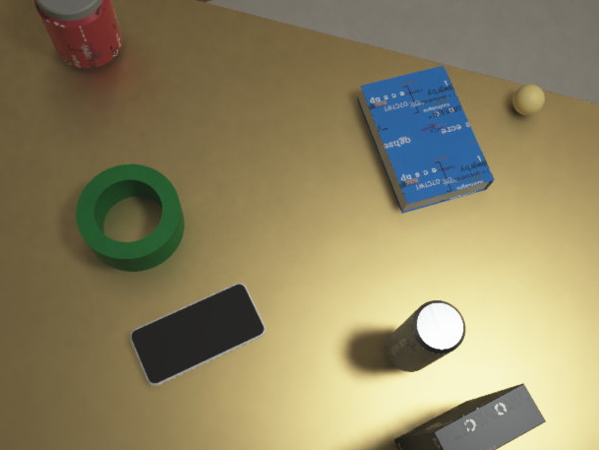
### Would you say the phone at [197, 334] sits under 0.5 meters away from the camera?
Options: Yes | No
No

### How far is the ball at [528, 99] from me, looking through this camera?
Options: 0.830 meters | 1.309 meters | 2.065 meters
0.830 meters

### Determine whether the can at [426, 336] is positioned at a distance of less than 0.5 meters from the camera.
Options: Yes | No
No

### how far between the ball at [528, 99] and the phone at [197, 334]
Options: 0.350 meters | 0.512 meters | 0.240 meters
0.512 meters

